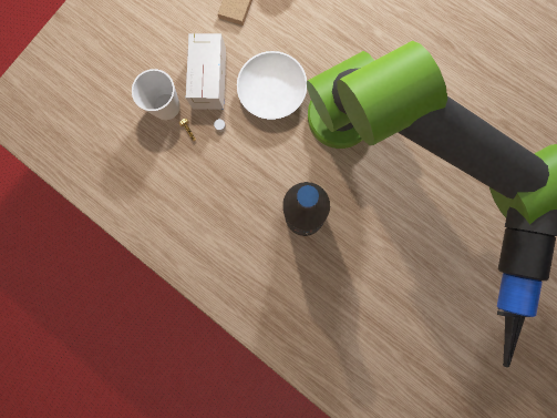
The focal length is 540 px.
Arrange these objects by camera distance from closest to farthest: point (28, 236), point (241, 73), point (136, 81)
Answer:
1. point (136, 81)
2. point (241, 73)
3. point (28, 236)

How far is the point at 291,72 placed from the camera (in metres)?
1.064

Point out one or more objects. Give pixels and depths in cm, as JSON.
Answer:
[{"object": "cup", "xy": [156, 93], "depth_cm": 106.3}, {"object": "box", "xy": [206, 71], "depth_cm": 101.0}, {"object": "bowl", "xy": [271, 84], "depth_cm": 107.3}, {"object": "bottle", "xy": [306, 213], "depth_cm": 81.3}]

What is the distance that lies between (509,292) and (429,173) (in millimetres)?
295

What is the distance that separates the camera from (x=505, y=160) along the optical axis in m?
0.761

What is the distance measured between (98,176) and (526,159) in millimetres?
773

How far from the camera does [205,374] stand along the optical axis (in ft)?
5.322

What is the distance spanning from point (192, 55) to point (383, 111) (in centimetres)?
49.0

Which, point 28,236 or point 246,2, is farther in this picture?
point 28,236

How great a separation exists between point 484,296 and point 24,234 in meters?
1.362

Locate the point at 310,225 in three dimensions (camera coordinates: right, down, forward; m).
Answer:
(0.050, 0.026, 0.848)

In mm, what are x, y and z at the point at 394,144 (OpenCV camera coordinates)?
(227, -126, 1056)

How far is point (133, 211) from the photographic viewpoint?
1.059 m

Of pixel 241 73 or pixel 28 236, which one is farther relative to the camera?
pixel 28 236

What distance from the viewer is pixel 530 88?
41.69 inches

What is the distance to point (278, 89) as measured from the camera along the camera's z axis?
107.1 cm

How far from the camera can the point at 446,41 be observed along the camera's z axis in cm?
107.5

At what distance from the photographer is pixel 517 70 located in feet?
3.489
